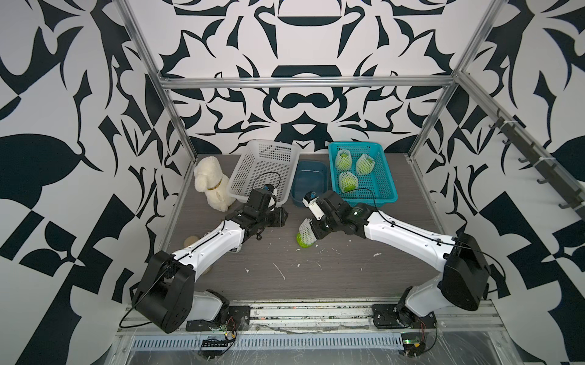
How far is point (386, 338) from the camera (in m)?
0.724
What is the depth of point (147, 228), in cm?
90.2
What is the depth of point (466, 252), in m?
0.475
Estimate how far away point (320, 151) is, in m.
1.246
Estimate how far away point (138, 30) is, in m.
0.794
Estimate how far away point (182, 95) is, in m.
1.013
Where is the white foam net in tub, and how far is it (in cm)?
(365, 165), 109.7 cm
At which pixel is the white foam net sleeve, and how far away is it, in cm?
(343, 160), 110.3 cm
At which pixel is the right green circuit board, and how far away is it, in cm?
(413, 345), 71.5 cm
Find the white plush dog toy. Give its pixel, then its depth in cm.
(208, 179), 88.8 cm
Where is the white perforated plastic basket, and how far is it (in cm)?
(273, 164), 117.4 cm
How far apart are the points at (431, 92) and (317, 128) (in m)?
0.513
